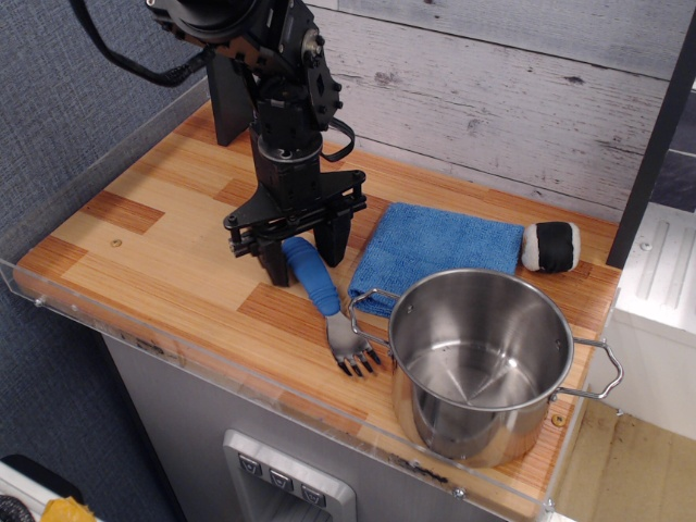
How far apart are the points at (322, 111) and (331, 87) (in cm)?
1.7
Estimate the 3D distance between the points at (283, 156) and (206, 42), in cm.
8.7
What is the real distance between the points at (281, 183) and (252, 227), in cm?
4.1
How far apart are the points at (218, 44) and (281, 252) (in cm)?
15.6
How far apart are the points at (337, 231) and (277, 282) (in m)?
0.055
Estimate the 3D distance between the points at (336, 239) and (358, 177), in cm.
4.6
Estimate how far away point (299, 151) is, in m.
0.398
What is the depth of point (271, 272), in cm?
45.3
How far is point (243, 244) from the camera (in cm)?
43.6
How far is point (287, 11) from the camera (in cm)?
32.5
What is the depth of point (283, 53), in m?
0.330
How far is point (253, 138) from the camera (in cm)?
42.6
